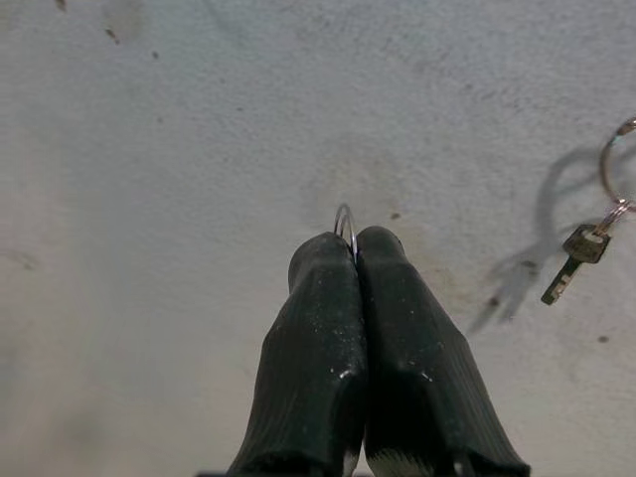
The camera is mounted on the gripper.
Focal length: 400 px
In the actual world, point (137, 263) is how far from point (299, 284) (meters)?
roughly 0.239 meters
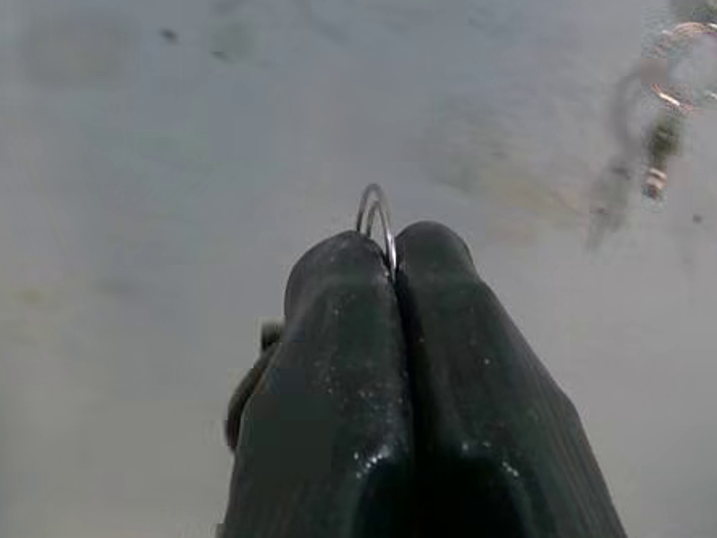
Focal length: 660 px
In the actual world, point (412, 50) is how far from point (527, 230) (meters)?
roughly 0.137 meters
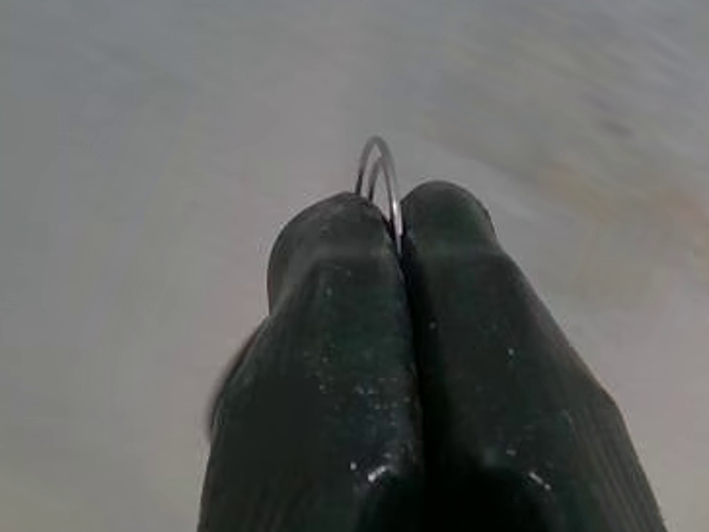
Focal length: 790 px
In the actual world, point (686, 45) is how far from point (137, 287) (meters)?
roughly 0.200 meters
